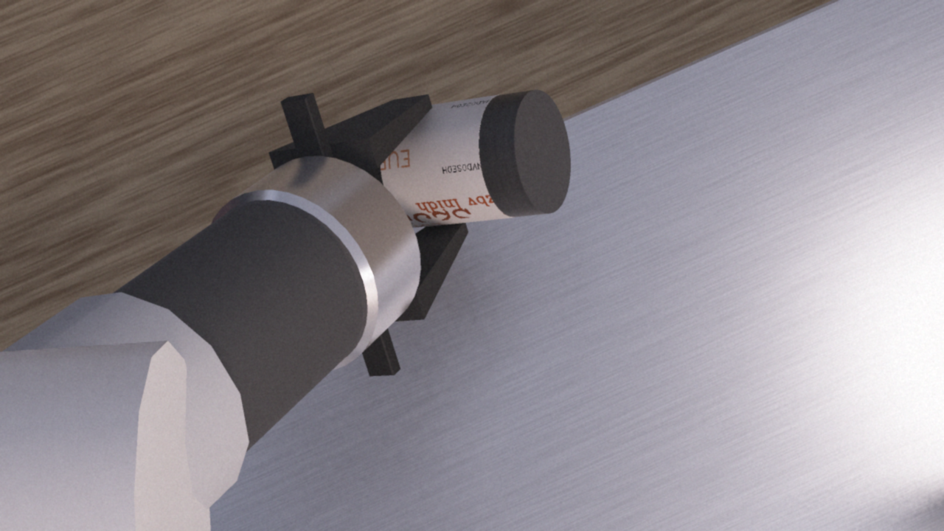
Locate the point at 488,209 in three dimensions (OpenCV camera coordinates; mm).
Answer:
(6, -21, 567)

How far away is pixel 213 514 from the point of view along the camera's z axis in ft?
2.65

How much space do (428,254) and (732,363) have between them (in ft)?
0.97

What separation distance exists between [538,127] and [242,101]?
1.05 meters

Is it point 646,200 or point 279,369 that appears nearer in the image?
point 279,369

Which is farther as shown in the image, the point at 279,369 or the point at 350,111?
the point at 350,111

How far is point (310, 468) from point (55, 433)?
467 mm

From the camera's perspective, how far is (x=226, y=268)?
449 mm

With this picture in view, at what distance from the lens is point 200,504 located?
0.41 m

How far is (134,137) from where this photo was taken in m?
1.57

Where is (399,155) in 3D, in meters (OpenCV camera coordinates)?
(-0.028, -0.042, 0.573)

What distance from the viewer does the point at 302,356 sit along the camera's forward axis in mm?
456

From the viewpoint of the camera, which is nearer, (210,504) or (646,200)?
(210,504)

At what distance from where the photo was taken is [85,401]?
352mm

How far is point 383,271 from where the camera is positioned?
493 mm

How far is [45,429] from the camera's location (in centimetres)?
34.7

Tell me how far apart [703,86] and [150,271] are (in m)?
0.45

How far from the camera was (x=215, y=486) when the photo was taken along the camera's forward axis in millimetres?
420

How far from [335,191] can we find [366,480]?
343mm

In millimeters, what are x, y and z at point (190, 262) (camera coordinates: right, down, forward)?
(-85, -1, 450)

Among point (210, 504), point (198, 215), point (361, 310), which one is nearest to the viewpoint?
point (210, 504)

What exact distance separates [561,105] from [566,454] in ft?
2.66

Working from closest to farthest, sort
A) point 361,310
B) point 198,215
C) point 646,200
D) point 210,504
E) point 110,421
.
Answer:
point 110,421 < point 210,504 < point 361,310 < point 646,200 < point 198,215
